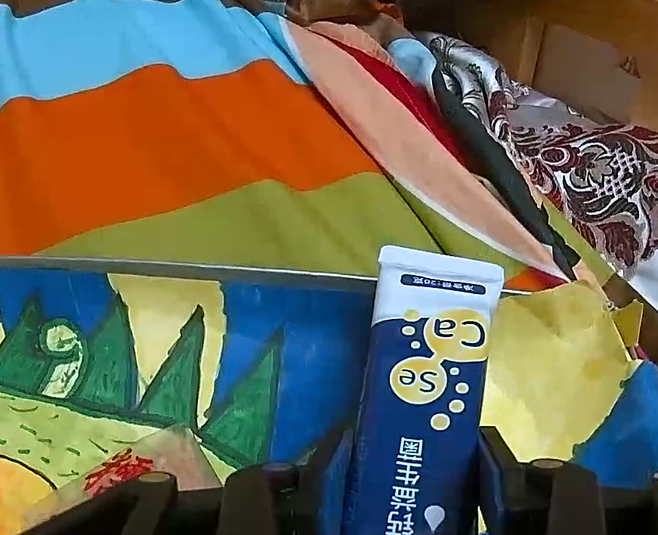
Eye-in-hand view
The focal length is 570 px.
Prompt: Range to point (518, 64)?
Response: Around 49.3 cm

Prompt: Find the depth of the striped cartoon blanket at (165, 153).
Response: Around 27.3 cm

Prompt: So how far away from us is the blue sachet at (427, 410) in this picture?
Response: Around 13.4 cm

Prompt: In this picture, how far from the camera is point (217, 302)?
Response: Around 23.7 cm

Prompt: What's the distance to point (474, 170) from the camera position?
Response: Around 30.5 cm

Prompt: what is distance of point (560, 338) to the camera
Response: Around 21.8 cm

Prompt: Which of point (242, 218) and point (313, 17) is at the front, depth-wise?
Response: Point (242, 218)

